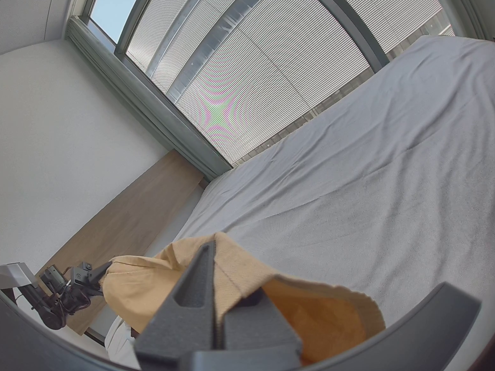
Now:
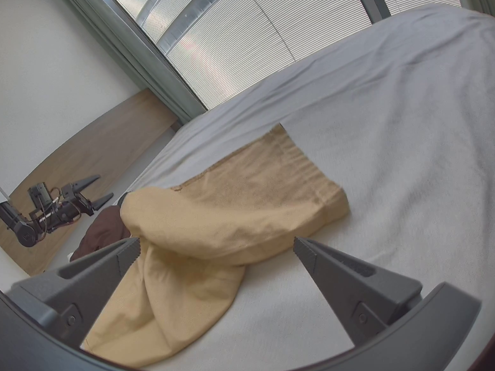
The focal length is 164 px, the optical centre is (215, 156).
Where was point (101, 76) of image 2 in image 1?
[131, 139]
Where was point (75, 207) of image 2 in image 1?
moved
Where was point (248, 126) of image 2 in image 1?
[284, 203]
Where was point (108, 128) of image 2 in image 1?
[143, 191]
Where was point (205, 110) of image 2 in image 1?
[229, 168]
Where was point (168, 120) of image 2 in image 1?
[196, 178]
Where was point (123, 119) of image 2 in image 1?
[156, 181]
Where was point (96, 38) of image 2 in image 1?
[121, 102]
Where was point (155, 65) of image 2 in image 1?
[181, 130]
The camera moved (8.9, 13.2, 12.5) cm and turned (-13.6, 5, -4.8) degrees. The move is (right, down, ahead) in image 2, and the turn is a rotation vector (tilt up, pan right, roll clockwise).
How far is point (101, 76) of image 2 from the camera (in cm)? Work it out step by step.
Same point in image 1: (131, 139)
Lens distortion: too large to triangulate
Depth ≈ 109.6 cm
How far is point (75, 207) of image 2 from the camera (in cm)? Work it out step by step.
Same point in image 1: it moved, so can't triangulate
Depth ≈ 32.5 cm
